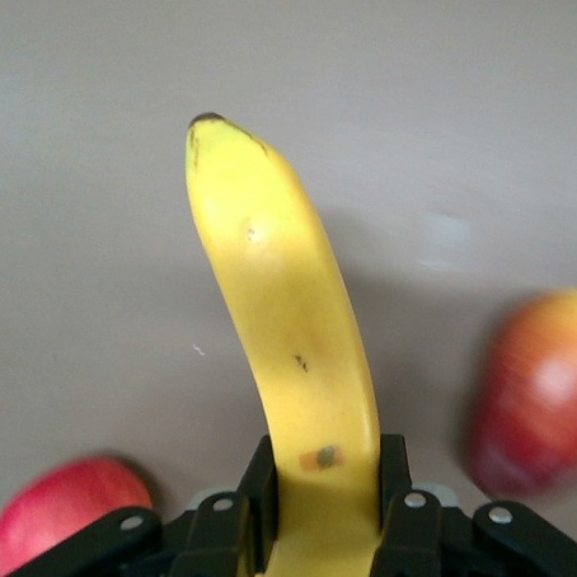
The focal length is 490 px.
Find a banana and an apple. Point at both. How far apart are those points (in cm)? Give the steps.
Banana: at (262, 234), depth ≈ 12.6 cm
Apple: at (89, 487), depth ≈ 26.8 cm
Difference in the image plane ≈ 17.7 cm
Depth difference = 26.8 - 12.6 = 14.2 cm
Distance = √(difference in the image plane² + depth difference²) = √(17.7² + 14.2²) = 22.7 cm
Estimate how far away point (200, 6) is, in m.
0.278
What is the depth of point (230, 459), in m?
0.305
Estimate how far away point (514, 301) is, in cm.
28.5
